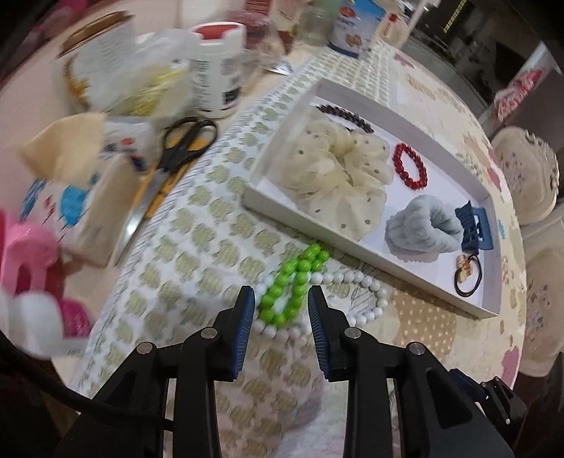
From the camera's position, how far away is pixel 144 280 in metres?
0.14

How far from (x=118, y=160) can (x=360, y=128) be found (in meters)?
0.27

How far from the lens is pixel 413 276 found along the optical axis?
0.15 meters

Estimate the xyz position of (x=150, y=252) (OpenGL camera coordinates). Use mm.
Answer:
(-103, -12, -148)

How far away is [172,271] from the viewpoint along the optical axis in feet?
0.48

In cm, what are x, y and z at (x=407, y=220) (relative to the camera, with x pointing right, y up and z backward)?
(10.6, 1.4, -16.1)

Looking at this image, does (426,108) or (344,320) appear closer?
(344,320)

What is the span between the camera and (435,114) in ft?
1.13

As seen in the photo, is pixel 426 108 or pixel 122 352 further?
pixel 426 108

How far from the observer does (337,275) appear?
167 millimetres

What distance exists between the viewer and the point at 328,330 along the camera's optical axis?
81 mm

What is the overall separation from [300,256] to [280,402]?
4.59 inches

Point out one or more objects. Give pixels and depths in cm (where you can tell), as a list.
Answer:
- cream scrunchie (338, 176): 16.7 cm
- white tray (352, 95): 23.3 cm
- green bead bracelet (292, 282)
- white bead necklace (357, 276)

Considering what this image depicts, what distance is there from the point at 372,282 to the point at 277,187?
0.12 metres

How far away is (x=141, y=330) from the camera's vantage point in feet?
0.42

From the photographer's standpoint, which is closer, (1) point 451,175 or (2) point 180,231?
(2) point 180,231

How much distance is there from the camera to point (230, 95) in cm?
18.9

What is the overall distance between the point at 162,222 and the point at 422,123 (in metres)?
0.44
